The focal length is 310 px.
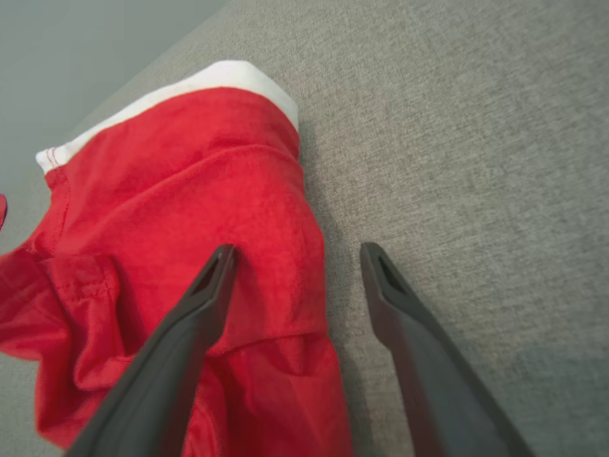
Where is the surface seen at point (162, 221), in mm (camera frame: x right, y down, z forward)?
(-60, -3, 129)

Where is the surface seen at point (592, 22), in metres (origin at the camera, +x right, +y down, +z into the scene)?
(0.093, -0.066, 0.100)

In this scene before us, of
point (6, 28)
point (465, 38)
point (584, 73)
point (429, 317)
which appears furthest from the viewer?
point (6, 28)

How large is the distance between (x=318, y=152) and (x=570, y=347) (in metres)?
0.100

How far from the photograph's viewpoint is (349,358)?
0.102 metres

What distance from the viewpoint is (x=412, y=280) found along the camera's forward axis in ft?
0.328

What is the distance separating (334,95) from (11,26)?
23.51 inches

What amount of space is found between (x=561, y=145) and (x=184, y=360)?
11.8cm

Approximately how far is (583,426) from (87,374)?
0.550 ft

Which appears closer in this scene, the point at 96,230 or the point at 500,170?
the point at 500,170

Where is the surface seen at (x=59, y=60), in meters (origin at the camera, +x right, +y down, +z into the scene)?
(-0.409, -0.282, 0.485)

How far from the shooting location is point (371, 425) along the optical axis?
95mm

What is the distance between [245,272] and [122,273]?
6.8cm

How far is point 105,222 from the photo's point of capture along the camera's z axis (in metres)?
0.134

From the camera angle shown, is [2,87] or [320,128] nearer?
[320,128]

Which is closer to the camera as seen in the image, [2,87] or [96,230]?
[96,230]

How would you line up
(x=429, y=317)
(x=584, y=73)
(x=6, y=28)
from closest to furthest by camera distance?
(x=429, y=317) → (x=584, y=73) → (x=6, y=28)

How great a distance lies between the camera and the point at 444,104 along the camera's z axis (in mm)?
113

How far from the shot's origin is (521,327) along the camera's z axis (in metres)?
0.086

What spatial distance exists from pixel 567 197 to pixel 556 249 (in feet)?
0.050

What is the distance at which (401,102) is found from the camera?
4.76 inches

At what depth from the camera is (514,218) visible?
93 mm

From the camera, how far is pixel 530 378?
8.2 centimetres
